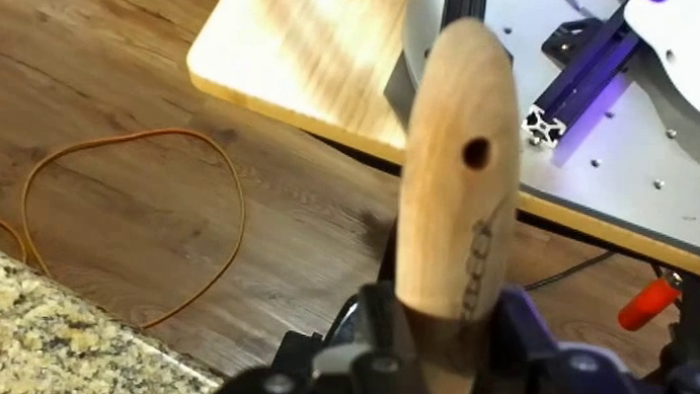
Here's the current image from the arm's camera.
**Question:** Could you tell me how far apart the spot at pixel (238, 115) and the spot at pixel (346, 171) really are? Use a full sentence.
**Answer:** The distance separating the spot at pixel (238, 115) and the spot at pixel (346, 171) is roughly 0.26 m.

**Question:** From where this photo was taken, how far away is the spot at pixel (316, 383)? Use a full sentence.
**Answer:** The distance from the camera to the spot at pixel (316, 383) is 0.13 m.

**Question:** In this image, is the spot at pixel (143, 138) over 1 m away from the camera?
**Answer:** yes

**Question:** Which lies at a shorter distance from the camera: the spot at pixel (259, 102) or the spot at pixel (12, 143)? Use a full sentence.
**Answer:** When the spot at pixel (259, 102) and the spot at pixel (12, 143) are compared by distance to the camera, the closer is the spot at pixel (259, 102).

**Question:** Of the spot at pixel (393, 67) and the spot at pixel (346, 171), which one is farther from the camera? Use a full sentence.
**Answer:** Given the spot at pixel (346, 171) and the spot at pixel (393, 67), the farther one from the lens is the spot at pixel (346, 171).

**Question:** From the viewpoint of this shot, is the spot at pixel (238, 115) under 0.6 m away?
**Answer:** no

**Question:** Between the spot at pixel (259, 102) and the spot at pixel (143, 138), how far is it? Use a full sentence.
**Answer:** The estimated distance from the spot at pixel (259, 102) to the spot at pixel (143, 138) is 1.08 m.

